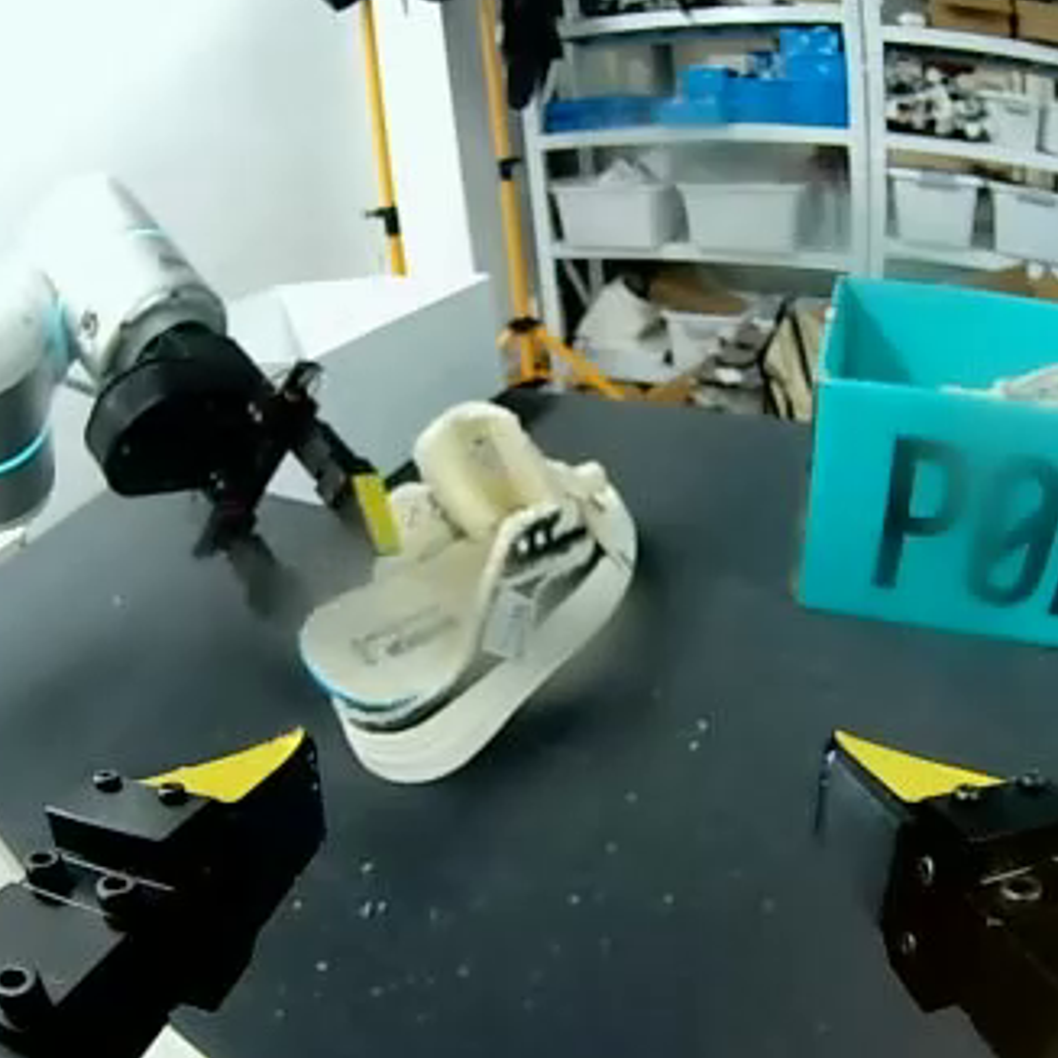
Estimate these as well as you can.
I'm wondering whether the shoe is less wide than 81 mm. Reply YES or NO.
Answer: NO.
